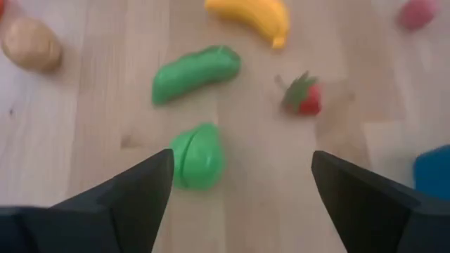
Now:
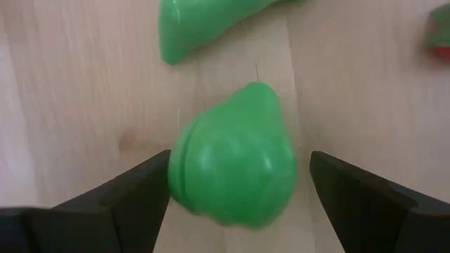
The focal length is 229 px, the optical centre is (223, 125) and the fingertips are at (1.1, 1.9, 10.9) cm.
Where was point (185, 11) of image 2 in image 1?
[164, 82]
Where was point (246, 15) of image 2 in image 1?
[193, 87]
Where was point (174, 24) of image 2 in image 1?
[159, 87]
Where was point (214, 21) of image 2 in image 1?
[177, 87]
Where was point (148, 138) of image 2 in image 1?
[137, 141]
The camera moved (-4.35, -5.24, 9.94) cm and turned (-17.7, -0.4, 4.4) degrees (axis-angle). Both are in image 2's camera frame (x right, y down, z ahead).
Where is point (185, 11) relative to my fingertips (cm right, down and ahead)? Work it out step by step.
Match in image 1: (164, 82)
Lens distortion: small
Without the rotation = (164, 82) rotated by (17.7, 0.4, -4.4) degrees = (153, 7)
Shift in x = 153 − 185 = -32 px
Pixels from centre = 153 − 223 = -70 px
Depth = (focal length × move right − pixels from centre × move ahead) / shift = (229 × (-4.35) − (-70) × 9.94) / (-32) = (-996.15 − (-695.8)) / (-32) = -300.35 / (-32) = 9.4 cm
Right of the camera = (x − centre x) × depth / focal length = (185 − 223) × 9.4 / 229 = -1.6 cm
Down from the camera = (y − centre y) × depth / focal length = (11 − 125) × 9.4 / 229 = -4.7 cm
Offset = (right, down, depth) − fingertips = (-1.6, -4.7, 9.4) − (1.1, 1.9, 10.9) = (-2.7, -6.6, -1.5) cm
Between the fingers? no
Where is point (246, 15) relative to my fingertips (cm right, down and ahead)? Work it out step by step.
Match in image 1: (193, 87)
Lens distortion: small
Without the rotation = (193, 87) rotated by (17.7, 0.4, -4.4) degrees = (185, 11)
Shift in x = 185 − 246 = -61 px
Pixels from centre = 185 − 223 = -38 px
Depth = (focal length × move right − pixels from centre × move ahead) / shift = (229 × (-4.35) − (-38) × 9.94) / (-61) = (-996.15 − (-377.72)) / (-61) = -618.43 / (-61) = 10.1 cm
Right of the camera = (x − centre x) × depth / focal length = (246 − 223) × 10.1 / 229 = 1.0 cm
Down from the camera = (y − centre y) × depth / focal length = (15 − 125) × 10.1 / 229 = -4.9 cm
Offset = (right, down, depth) − fingertips = (1.0, -4.9, 10.1) − (1.1, 1.9, 10.9) = (-0.1, -6.8, -0.8) cm
Between the fingers? no
